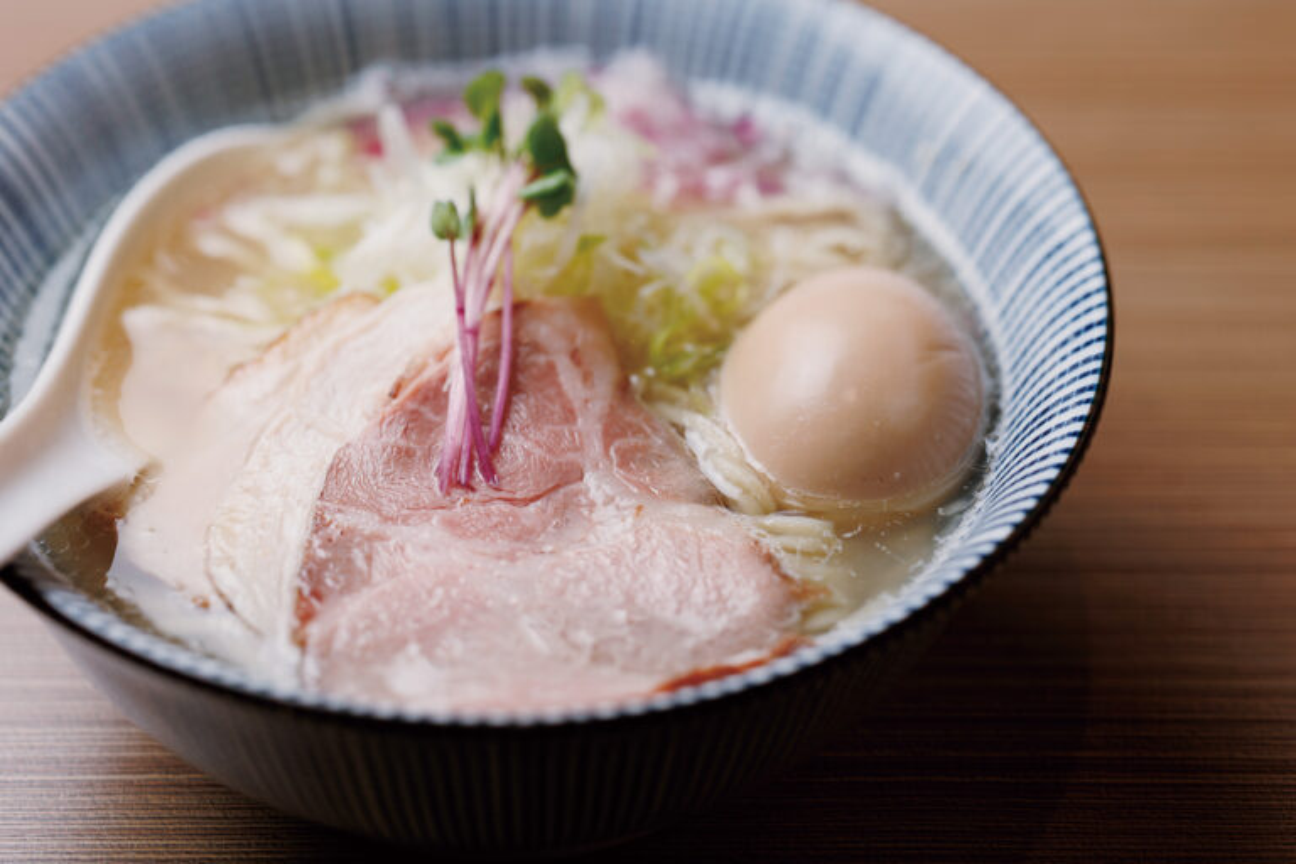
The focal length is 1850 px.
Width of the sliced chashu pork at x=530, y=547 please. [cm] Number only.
6.9
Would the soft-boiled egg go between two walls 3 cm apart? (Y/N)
N
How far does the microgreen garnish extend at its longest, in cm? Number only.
7.4
